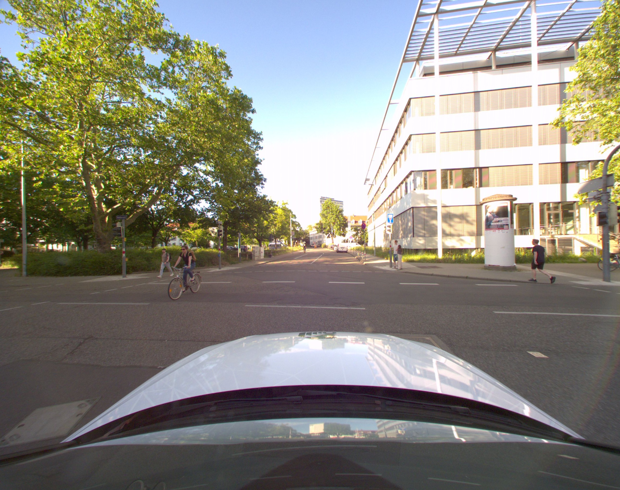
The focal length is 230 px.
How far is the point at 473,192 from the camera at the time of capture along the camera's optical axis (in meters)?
23.1

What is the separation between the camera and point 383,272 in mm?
13230

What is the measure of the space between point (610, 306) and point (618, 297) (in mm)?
1689

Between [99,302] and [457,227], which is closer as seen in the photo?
[99,302]

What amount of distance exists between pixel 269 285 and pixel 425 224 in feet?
65.8

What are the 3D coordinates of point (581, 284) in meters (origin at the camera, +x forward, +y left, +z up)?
(8.64, -9.94, -1.51)

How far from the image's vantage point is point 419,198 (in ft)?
77.9

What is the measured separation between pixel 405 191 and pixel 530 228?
43.5 feet

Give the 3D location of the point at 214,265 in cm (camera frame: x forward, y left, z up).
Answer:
(1836, 793, -171)

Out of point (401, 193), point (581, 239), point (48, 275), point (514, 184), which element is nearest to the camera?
point (48, 275)

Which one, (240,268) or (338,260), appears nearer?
(240,268)

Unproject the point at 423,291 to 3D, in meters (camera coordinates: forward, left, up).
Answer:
(7.57, -3.55, -1.54)

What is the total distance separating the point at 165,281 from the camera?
12088mm

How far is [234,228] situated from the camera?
102ft

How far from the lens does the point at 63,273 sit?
46.4 feet

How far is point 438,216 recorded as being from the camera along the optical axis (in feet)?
65.3

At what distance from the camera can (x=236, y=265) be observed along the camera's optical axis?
64.1ft

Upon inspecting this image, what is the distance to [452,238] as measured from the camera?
23.3 metres

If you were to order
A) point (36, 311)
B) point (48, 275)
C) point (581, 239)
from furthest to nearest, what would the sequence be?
point (581, 239) > point (48, 275) > point (36, 311)

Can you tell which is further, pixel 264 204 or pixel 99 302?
pixel 264 204

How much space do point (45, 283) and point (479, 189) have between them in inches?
1326

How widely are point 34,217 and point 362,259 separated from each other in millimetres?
38569

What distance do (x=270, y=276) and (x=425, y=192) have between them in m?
19.2
